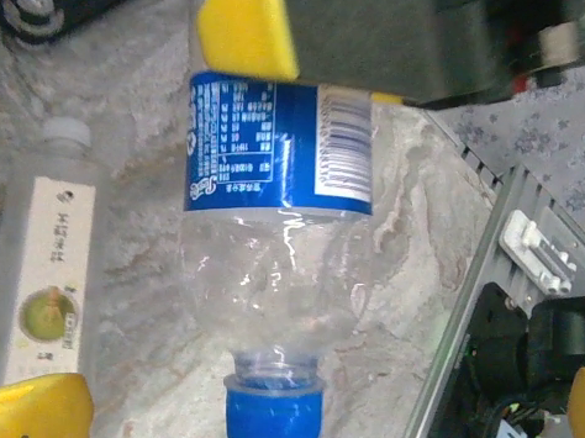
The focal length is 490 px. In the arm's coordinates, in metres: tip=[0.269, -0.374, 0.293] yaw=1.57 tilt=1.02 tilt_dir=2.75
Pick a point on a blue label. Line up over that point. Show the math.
Blue label: pixel (269, 144)
Spot straight below the gripper: (102, 435)
Offset right in the picture ≈ -0.007 m, after correcting for the viewing angle (in raw pixels, the point is right of the landing spot)
Offset up in the picture ≈ 0.067 m
Picture right, in the arm's axes = (cos(yaw), sin(yaw)) = (cos(1.57), sin(1.57)) = (0.001, 1.000)
Picture up, in the arm's axes = (-sin(yaw), cos(yaw)) = (-1.000, 0.001)
Move = offset right * picture right + offset up * picture up = -0.007 * (0.001, 1.000) + 0.067 * (-1.000, 0.001) = (-0.067, -0.007) m
New position = tip + move = (0.269, -0.374) + (-0.067, -0.007) = (0.202, -0.381) m
Length of the move = sqrt((-0.067)^2 + (-0.007)^2) = 0.067 m
Lined up already (within 0.02 m)? 0.067 >= 0.02, so no
